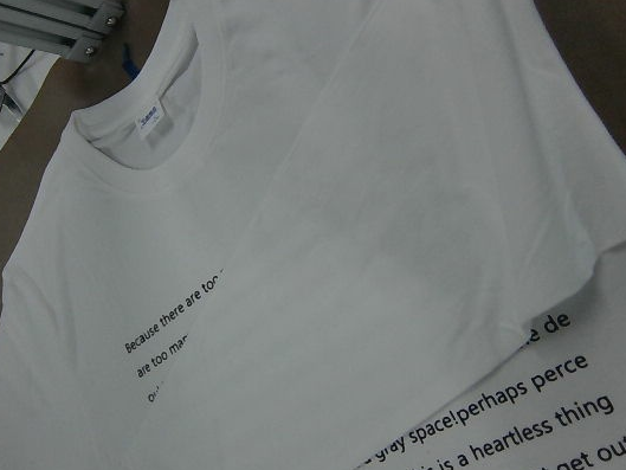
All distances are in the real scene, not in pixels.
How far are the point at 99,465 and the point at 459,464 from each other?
333 millimetres

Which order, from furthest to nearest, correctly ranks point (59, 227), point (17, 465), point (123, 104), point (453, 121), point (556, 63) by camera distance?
point (17, 465), point (59, 227), point (123, 104), point (453, 121), point (556, 63)

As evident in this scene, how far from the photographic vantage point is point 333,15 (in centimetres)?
35.3

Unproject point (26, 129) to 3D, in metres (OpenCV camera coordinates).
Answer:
(-0.273, -0.101, 0.510)

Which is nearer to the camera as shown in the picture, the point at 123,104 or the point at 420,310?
the point at 420,310

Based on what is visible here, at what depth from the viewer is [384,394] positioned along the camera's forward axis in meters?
0.356

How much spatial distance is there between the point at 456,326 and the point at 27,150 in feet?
1.391

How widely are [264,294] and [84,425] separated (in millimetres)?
247

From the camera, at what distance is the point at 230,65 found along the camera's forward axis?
1.290 ft

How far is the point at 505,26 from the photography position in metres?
0.297

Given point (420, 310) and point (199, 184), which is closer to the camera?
point (420, 310)

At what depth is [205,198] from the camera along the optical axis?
0.415 m

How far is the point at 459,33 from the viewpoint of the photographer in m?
0.315

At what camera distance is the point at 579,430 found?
301mm

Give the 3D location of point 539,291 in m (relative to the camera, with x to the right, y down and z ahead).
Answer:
(0.114, 0.029, 0.281)

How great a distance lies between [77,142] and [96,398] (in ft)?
0.756

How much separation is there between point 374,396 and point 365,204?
4.90 inches

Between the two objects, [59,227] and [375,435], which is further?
[59,227]

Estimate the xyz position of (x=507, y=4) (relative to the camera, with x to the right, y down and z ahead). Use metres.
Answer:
(0.107, -0.127, 0.302)

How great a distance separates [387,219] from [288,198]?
7.4 centimetres

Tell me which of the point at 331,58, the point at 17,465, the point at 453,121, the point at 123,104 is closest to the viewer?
the point at 453,121

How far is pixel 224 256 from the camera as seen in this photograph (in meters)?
0.411

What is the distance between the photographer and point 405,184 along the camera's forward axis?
0.338 metres
